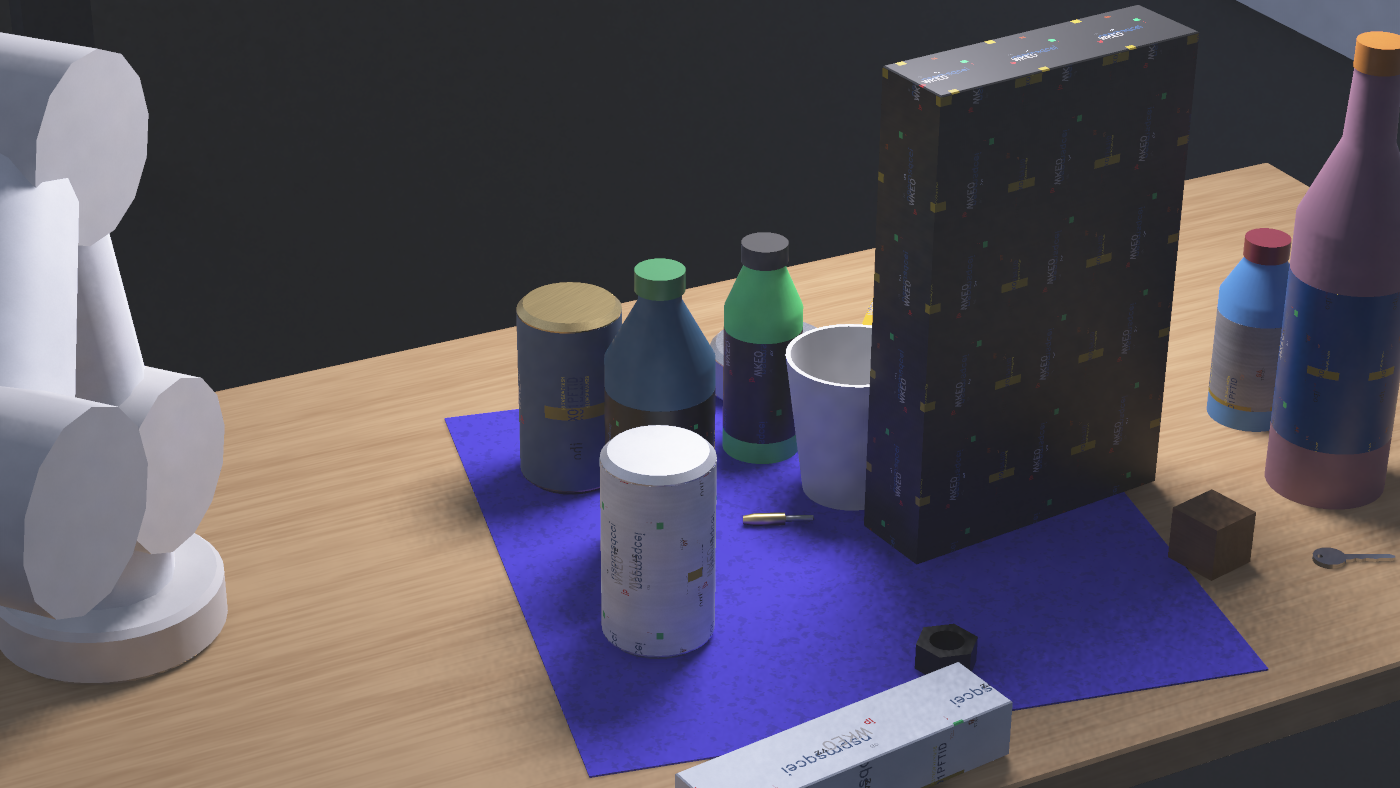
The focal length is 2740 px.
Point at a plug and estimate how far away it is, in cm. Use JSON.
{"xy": [773, 519], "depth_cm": 170.5}
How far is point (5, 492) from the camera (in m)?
1.229
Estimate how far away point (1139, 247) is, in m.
1.663
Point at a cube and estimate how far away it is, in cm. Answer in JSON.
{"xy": [1211, 534], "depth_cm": 164.4}
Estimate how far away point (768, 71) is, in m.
4.791
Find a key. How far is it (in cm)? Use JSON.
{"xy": [1340, 558], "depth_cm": 167.6}
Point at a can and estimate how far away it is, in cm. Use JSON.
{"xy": [563, 383], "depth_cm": 169.9}
